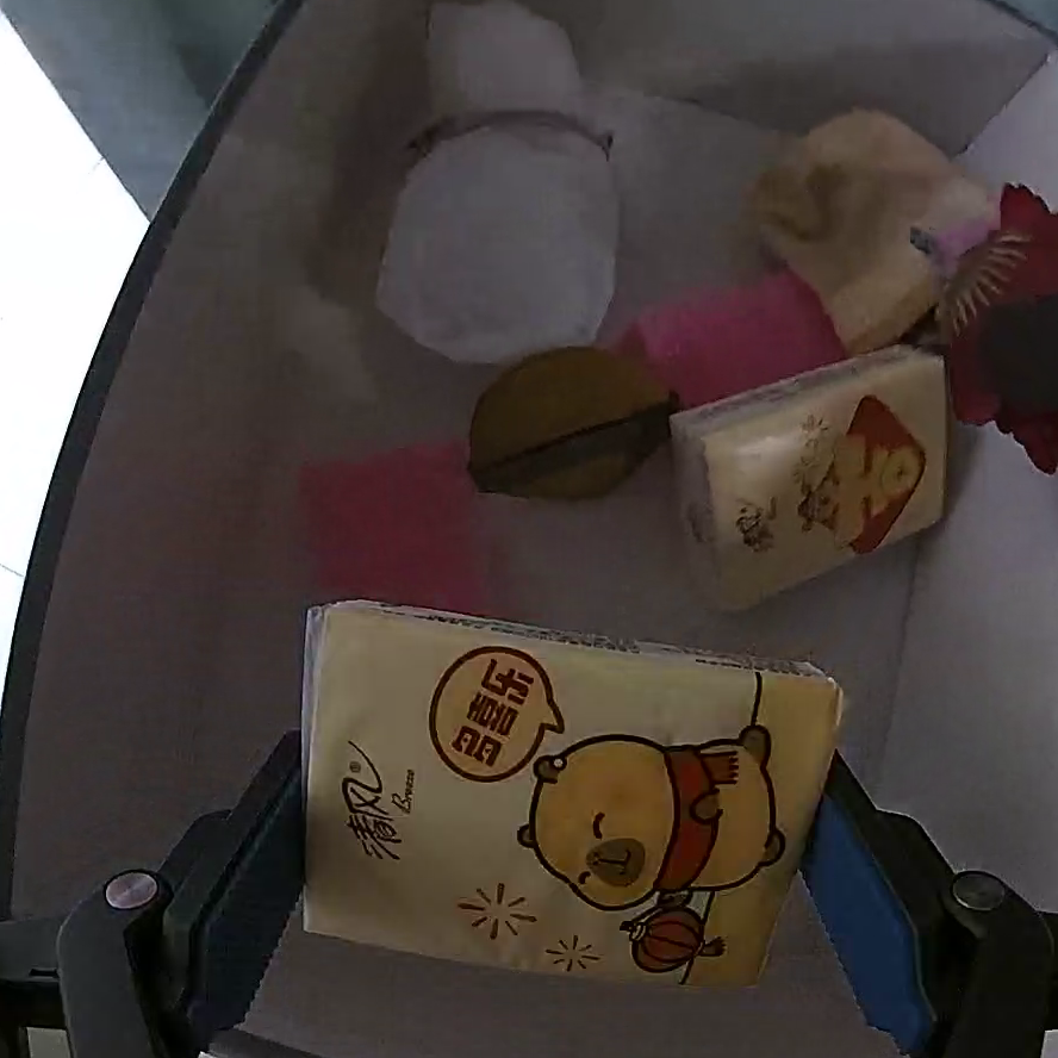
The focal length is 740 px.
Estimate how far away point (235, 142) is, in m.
0.12
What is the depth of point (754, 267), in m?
0.21
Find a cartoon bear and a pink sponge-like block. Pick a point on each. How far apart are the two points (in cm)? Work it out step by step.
Cartoon bear: at (630, 817), depth ≈ 9.2 cm
Pink sponge-like block: at (392, 527), depth ≈ 18.0 cm
Difference in the image plane ≈ 6.5 cm
Depth difference = 18.0 - 9.2 = 8.8 cm
Distance = √(difference in the image plane² + depth difference²) = √(6.5² + 8.8²) = 10.9 cm
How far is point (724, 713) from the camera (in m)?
0.09
